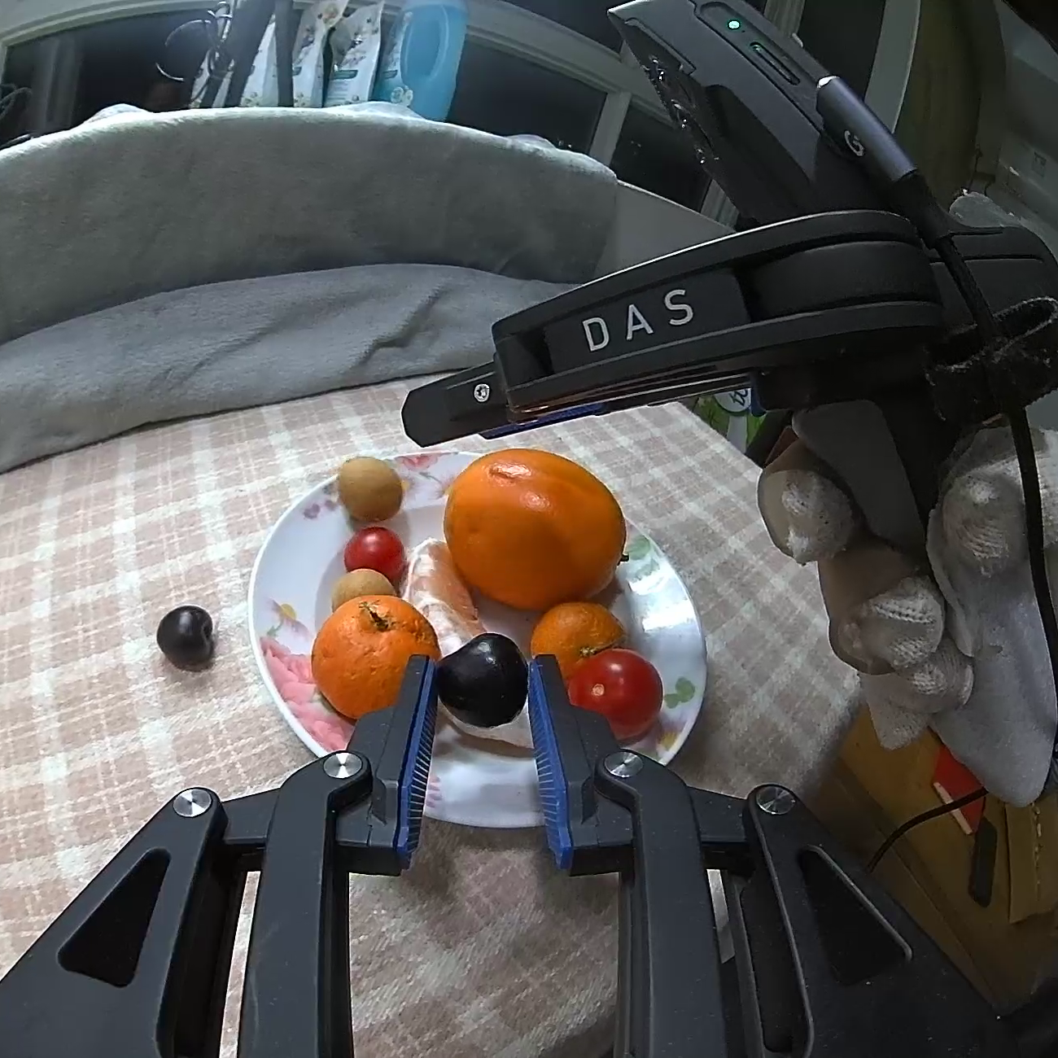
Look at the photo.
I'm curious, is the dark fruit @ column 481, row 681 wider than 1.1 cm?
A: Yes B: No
A
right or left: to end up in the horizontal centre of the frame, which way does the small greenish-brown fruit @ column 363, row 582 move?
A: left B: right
B
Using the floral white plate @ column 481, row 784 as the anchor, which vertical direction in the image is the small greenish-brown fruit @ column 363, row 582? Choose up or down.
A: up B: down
A
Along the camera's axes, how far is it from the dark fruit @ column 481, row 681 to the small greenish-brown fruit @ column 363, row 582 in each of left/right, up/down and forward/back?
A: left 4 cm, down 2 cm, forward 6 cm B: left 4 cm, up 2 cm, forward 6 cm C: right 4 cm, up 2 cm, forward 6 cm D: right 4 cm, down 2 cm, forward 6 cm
B
